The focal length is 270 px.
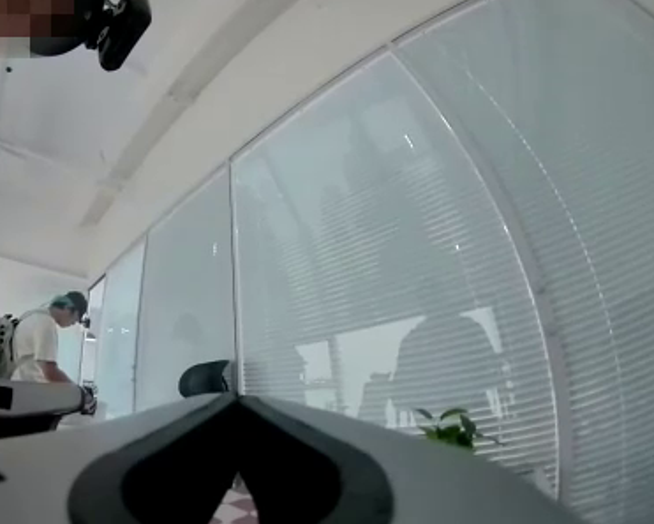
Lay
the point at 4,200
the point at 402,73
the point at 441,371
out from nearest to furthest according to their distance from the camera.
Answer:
the point at 441,371 → the point at 402,73 → the point at 4,200

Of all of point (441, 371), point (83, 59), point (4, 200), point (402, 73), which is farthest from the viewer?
point (4, 200)

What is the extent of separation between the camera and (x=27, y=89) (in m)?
1.12

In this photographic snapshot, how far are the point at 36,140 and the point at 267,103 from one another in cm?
260.2

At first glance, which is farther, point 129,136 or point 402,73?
point 129,136

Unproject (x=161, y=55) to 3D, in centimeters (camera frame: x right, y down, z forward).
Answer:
(-124.1, -177.0, 159.1)

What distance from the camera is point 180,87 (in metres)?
1.93

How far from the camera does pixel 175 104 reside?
2064 mm

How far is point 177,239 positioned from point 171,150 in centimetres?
107.0

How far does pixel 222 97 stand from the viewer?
5.952 feet

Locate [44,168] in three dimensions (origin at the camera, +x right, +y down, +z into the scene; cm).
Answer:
(-314.5, -116.4, 185.5)

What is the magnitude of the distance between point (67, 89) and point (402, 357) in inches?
123.32

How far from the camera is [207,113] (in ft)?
6.20

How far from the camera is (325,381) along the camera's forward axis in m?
0.90

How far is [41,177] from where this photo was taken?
6.266 ft

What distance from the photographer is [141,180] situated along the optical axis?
2340mm

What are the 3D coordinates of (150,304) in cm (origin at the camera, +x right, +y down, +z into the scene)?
(-125.9, 31.6, 162.6)

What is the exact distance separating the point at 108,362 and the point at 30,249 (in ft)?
7.54

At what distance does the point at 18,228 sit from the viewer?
2003 millimetres

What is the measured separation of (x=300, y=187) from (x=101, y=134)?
2477 mm

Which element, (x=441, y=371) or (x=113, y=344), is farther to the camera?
(x=113, y=344)

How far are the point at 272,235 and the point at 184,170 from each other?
1245mm

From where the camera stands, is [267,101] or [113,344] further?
[113,344]
